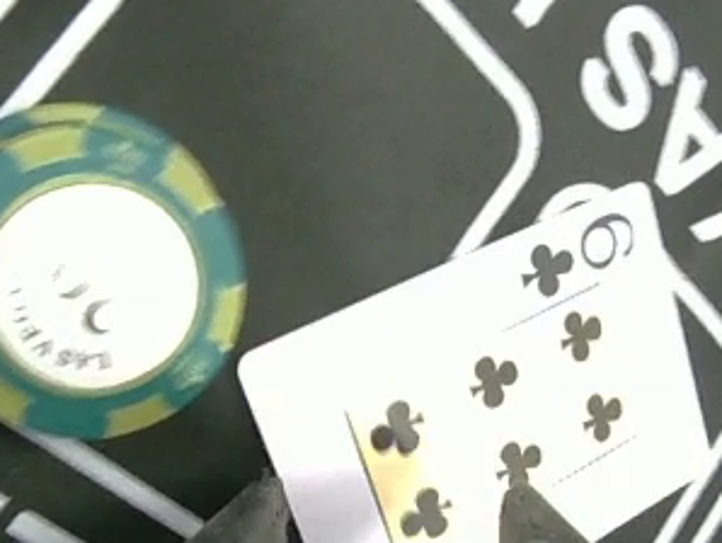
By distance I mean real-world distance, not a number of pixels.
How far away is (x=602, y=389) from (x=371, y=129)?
0.069 m

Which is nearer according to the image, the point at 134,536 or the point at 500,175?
the point at 134,536

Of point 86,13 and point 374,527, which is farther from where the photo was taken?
point 374,527

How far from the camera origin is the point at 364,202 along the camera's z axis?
15.8cm

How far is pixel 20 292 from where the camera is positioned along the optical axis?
0.119m

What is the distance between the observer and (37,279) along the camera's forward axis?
12.0cm

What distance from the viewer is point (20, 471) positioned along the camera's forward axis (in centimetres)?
13.5

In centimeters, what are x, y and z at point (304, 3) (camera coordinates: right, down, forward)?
(-0.9, -4.1, 15.1)

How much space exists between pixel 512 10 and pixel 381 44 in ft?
0.087

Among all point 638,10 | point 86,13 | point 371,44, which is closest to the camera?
point 86,13

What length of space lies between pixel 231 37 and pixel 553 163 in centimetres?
6.3

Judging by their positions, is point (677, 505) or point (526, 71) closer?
point (526, 71)

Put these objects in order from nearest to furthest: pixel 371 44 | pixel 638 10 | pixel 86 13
1. pixel 86 13
2. pixel 371 44
3. pixel 638 10

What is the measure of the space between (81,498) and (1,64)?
6.2 centimetres

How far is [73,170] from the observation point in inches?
4.78

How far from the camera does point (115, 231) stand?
0.124 m

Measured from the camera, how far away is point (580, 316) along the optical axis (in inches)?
7.06

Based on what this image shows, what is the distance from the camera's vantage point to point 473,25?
0.165 m

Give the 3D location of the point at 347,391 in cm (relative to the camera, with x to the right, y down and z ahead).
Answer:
(-0.2, 2.0, 15.8)

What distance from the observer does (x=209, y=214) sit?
0.130 metres

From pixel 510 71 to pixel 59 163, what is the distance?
0.082m

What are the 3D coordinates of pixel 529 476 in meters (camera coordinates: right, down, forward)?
(0.032, 0.039, 0.176)

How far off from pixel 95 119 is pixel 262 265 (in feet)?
0.116
